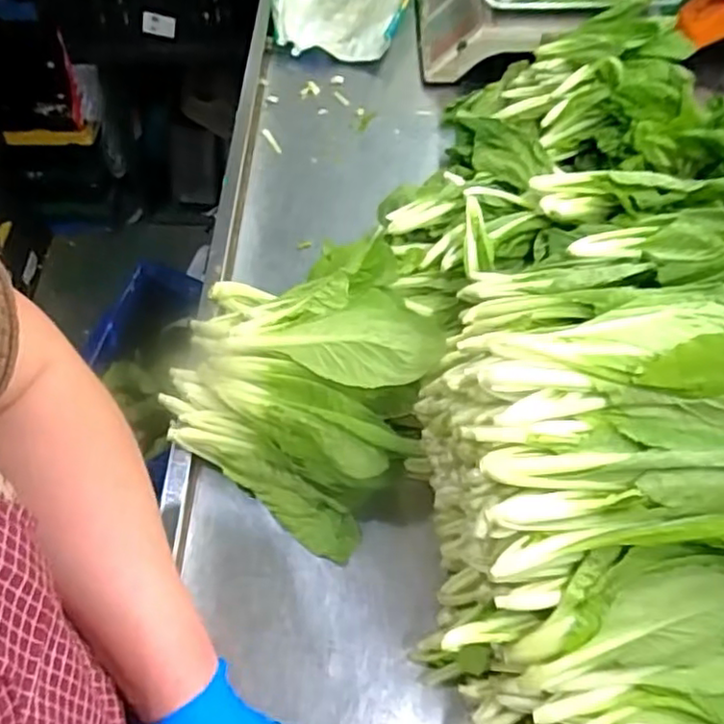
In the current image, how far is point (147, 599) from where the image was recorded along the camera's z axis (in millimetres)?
353

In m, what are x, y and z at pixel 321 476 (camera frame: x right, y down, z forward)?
(-0.034, 0.093, 0.536)

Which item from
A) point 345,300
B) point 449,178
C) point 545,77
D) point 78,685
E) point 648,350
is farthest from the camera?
point 545,77

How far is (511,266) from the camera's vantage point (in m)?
0.642

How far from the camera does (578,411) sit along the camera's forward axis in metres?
0.411

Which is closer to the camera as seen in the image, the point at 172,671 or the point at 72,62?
the point at 172,671

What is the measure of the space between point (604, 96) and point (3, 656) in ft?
2.662

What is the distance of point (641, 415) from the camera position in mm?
406

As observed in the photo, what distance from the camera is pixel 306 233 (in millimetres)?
757

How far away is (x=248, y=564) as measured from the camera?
54.0cm

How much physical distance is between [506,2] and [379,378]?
0.598 metres

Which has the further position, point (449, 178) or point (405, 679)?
point (449, 178)

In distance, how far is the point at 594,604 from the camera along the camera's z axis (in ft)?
1.317

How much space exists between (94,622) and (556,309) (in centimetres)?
34.1

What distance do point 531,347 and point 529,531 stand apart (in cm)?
11.1

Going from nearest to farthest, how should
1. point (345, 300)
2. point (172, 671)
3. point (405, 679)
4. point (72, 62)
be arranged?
point (172, 671) → point (405, 679) → point (345, 300) → point (72, 62)

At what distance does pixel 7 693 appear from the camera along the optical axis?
0.225 meters

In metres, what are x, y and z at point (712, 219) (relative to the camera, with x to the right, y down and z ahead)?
(0.311, -0.127, 0.617)

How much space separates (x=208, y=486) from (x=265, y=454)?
71 mm

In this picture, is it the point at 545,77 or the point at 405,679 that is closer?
the point at 405,679

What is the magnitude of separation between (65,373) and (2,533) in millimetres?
132

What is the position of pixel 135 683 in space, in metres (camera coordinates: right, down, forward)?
(-0.121, 0.171, 0.346)

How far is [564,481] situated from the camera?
401 millimetres
